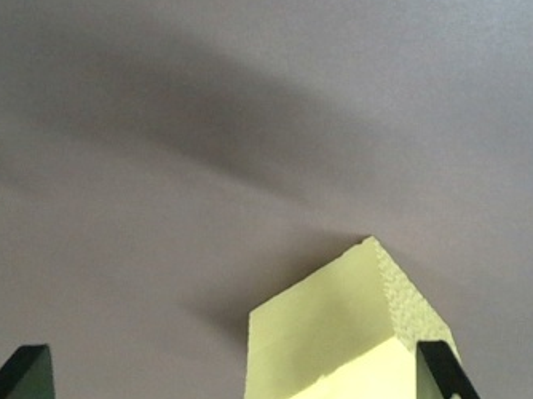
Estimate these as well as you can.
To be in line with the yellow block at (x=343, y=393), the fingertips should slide 3.4cm to the right.
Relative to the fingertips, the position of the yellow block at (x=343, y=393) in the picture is lower.
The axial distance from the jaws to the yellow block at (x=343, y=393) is 4.1cm.
